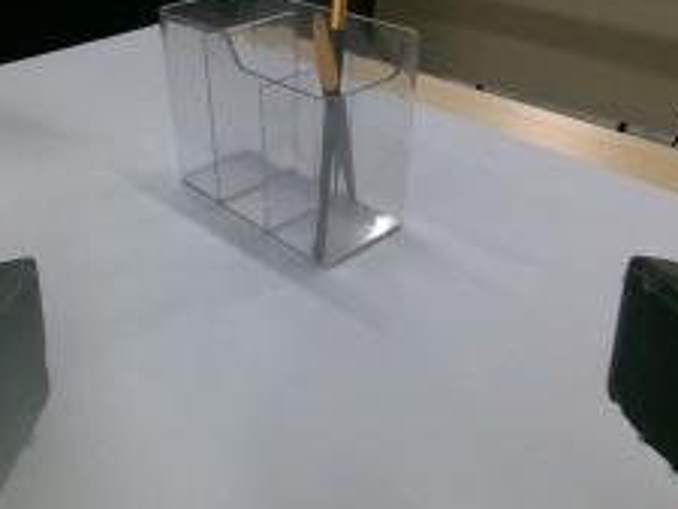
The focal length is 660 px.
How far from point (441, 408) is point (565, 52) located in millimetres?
1457

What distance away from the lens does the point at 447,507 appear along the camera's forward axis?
0.682ft

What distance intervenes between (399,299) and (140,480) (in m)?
0.14

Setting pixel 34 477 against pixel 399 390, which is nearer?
pixel 34 477

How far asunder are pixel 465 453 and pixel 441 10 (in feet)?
5.36

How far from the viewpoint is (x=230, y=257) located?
317 mm

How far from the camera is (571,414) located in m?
0.24

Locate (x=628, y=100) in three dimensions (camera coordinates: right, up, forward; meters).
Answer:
(0.616, 0.332, 1.472)

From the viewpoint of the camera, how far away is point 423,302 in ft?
0.96

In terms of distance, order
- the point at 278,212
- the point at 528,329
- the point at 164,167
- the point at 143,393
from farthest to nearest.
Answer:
the point at 164,167, the point at 278,212, the point at 528,329, the point at 143,393

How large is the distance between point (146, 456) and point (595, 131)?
40.2 cm

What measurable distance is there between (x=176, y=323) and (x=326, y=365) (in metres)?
0.07

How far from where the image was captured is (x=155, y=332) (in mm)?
270

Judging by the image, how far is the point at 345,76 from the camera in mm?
320

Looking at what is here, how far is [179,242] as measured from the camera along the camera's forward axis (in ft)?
1.07

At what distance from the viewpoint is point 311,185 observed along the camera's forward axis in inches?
11.35

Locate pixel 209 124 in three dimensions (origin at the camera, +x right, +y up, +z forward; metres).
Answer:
(-0.067, 0.067, 0.331)

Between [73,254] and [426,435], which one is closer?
[426,435]

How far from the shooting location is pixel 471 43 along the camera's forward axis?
166.9cm

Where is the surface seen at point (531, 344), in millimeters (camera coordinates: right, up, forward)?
(76, -36, 271)

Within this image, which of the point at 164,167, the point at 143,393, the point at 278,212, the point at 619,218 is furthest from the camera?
the point at 164,167

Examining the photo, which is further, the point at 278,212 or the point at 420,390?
the point at 278,212

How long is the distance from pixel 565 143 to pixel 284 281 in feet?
0.86
